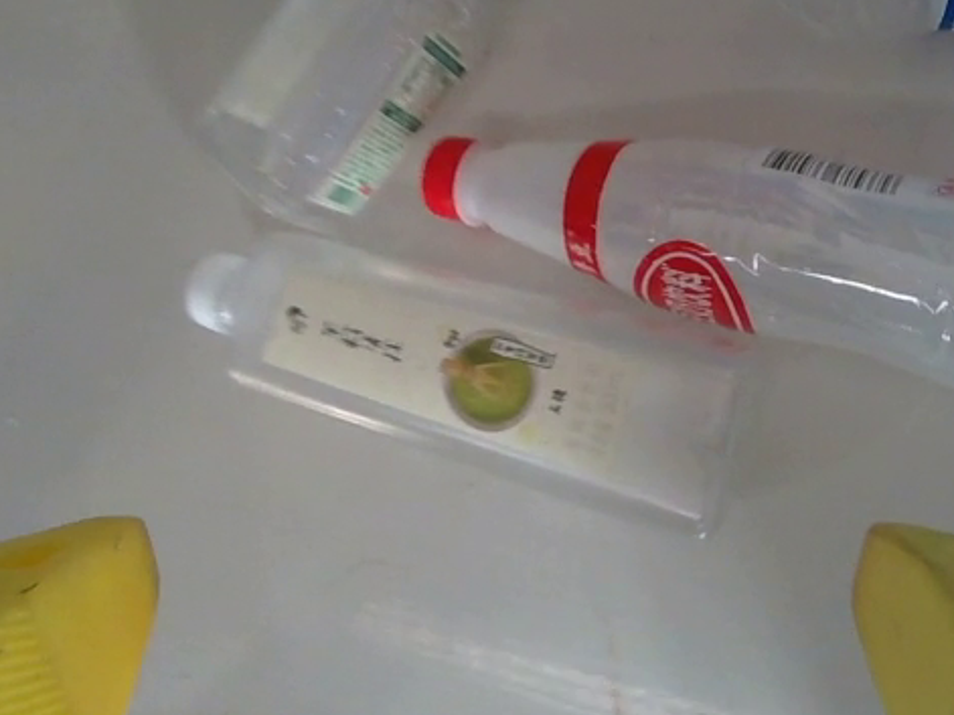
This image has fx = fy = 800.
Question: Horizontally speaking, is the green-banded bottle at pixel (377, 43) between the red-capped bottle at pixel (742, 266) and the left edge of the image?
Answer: yes

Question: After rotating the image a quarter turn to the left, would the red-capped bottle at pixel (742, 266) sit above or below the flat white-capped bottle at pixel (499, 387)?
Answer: above

